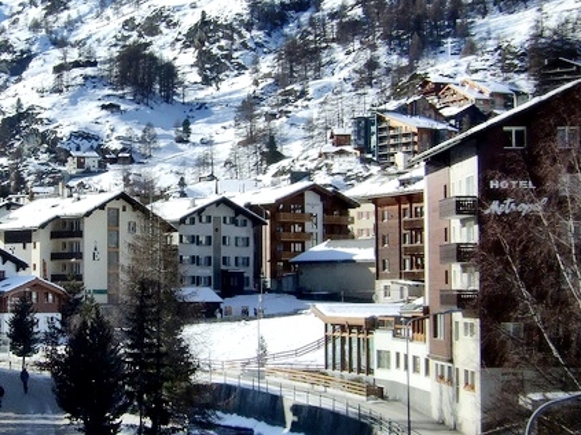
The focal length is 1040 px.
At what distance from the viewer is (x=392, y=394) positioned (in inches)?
2626

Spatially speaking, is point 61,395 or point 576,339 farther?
point 61,395

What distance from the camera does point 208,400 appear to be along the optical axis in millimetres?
68907

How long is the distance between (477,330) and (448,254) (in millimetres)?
3889

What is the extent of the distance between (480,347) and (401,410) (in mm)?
13040

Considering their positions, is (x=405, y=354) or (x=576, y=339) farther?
(x=405, y=354)

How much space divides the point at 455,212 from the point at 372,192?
30.9 meters

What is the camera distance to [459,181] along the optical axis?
52.9m

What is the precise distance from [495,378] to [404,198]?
27172mm

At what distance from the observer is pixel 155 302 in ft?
173

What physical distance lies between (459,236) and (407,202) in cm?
2091

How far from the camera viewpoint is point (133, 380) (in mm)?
46187

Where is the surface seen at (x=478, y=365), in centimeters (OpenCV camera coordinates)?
(846, 677, 4951)

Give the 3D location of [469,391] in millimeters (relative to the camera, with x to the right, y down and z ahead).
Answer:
(8398, 8334, 51778)

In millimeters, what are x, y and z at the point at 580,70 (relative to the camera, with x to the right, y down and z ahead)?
(13002, -6706, 49535)

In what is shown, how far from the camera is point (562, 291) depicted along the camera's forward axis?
35.4 meters

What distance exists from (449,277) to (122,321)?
752 inches

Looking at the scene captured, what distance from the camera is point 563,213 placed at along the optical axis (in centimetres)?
3740

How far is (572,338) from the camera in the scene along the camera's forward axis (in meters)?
35.1

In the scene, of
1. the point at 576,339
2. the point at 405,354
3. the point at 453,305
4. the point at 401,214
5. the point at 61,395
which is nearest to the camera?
the point at 576,339

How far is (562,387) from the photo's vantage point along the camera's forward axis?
29246 millimetres

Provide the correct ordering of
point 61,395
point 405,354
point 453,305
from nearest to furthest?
point 61,395 → point 453,305 → point 405,354
